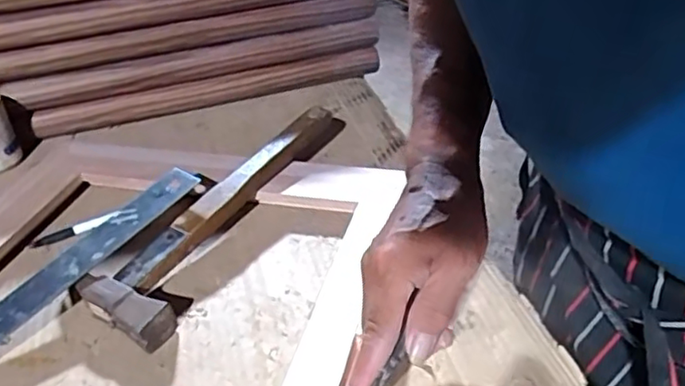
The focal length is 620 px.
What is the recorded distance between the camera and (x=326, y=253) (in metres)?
0.567

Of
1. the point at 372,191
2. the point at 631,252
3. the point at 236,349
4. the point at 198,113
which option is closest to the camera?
the point at 631,252

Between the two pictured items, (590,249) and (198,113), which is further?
(198,113)

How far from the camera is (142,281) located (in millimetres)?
520

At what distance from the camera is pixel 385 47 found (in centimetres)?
85.0

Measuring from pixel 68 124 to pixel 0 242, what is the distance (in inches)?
9.49

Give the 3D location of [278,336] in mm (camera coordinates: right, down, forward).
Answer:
(-50, 113, 488)

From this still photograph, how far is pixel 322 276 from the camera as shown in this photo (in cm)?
54.6

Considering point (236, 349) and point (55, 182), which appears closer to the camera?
point (236, 349)

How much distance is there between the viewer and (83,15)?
0.726 meters

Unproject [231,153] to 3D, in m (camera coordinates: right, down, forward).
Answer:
(-0.135, -0.048, 0.752)

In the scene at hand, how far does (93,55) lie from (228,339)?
43.9cm

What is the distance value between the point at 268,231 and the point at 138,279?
382 millimetres

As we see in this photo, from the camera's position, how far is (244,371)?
46.2 cm

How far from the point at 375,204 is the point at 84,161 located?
339mm

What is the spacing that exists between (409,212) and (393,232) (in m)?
0.018

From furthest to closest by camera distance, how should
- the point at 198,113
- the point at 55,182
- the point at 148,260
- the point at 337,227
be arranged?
the point at 337,227 > the point at 198,113 > the point at 55,182 > the point at 148,260

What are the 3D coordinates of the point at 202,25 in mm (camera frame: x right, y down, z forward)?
(-175, -210, 778)

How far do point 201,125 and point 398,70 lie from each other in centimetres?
28.3

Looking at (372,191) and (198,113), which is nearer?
(372,191)

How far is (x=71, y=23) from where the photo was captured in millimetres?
727

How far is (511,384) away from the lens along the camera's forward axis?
0.433 metres

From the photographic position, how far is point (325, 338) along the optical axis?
45.4cm
